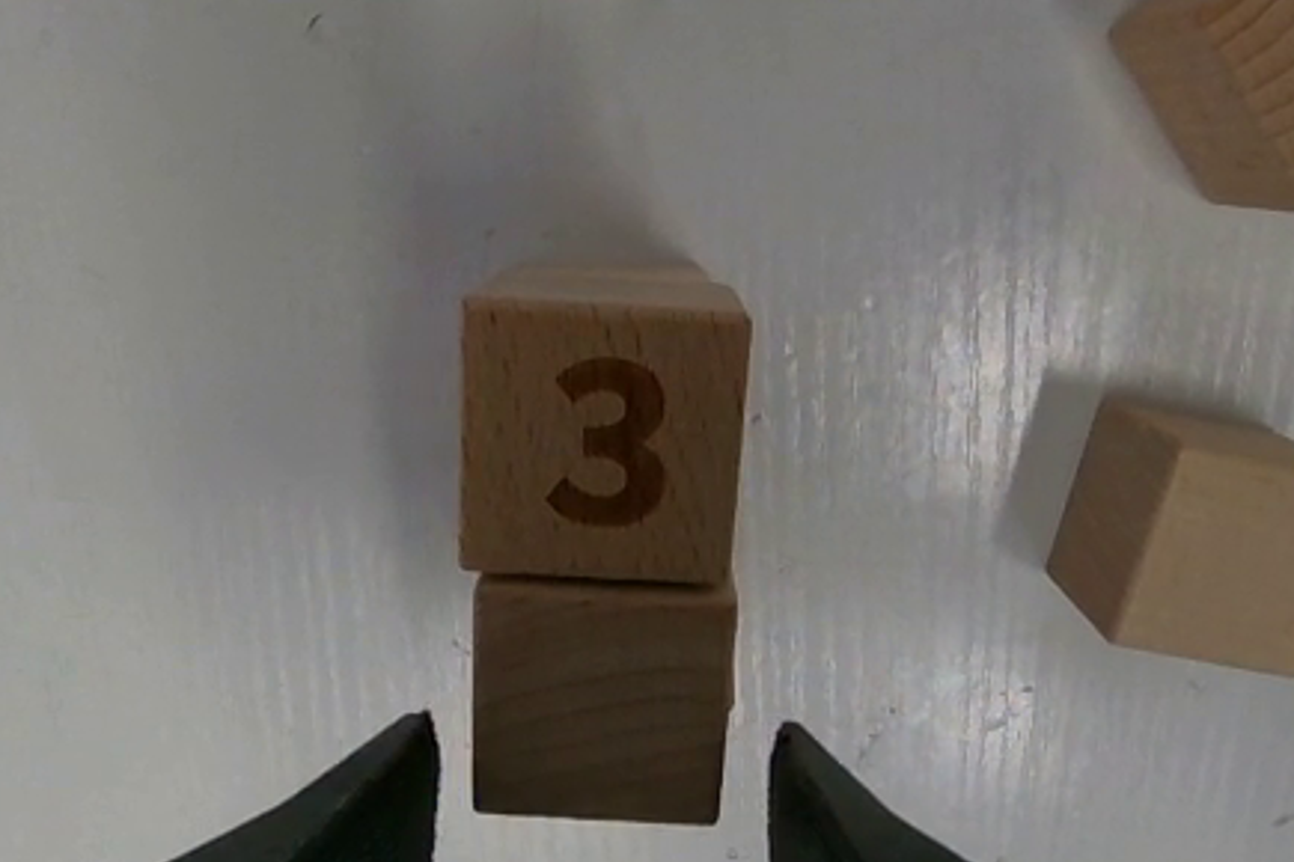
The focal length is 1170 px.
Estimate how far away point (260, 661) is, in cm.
19.7
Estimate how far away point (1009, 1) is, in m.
0.159
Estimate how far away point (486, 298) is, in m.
0.119
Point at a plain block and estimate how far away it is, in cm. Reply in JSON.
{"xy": [605, 694], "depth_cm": 13.4}
